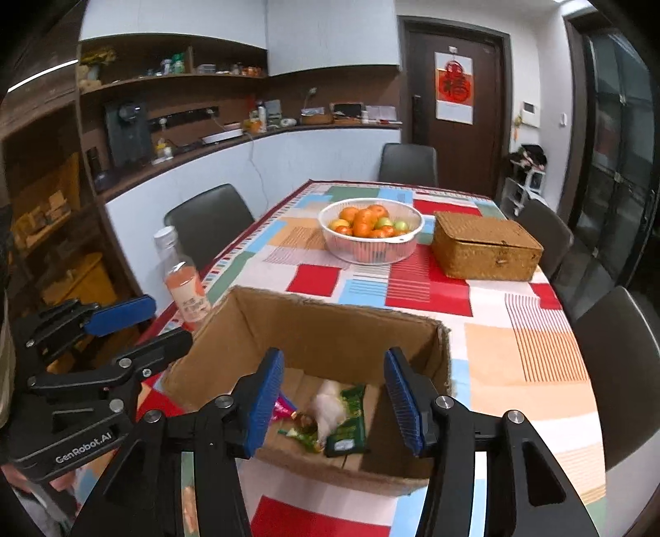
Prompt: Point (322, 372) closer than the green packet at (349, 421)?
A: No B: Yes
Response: A

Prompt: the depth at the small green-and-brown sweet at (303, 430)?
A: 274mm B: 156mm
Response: A

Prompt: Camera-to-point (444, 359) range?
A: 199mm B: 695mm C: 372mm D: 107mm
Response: A

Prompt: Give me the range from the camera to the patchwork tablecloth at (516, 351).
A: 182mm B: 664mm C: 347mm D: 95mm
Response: C

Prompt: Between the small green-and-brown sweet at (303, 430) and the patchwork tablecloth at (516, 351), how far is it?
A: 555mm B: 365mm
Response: B

